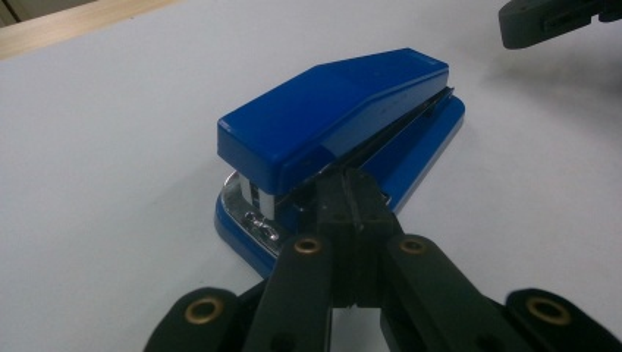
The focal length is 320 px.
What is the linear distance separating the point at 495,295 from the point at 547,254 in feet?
0.105

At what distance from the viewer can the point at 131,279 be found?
0.113 m

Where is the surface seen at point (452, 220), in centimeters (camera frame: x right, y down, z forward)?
(5.9, 1.9, 13.3)

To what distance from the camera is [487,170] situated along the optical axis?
151 mm

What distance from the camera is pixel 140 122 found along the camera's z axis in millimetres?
164

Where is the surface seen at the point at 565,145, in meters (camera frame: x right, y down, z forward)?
(0.132, -0.016, 0.164)

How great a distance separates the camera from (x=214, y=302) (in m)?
0.057

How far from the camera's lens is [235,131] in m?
0.081

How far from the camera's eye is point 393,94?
0.094 metres

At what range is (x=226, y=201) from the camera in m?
0.115

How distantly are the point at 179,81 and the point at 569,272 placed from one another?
209 mm

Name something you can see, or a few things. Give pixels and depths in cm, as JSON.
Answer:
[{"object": "glossy blue plastic stapler", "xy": [345, 125], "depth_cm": 7.9}]

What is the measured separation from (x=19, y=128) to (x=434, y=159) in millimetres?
204

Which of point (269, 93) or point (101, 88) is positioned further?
point (101, 88)

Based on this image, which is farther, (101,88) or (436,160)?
(101,88)

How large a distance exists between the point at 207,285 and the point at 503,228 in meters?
0.120

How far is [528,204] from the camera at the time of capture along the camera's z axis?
14.0cm

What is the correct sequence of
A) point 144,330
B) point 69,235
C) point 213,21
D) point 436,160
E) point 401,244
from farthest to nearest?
point 213,21 → point 436,160 → point 69,235 → point 144,330 → point 401,244
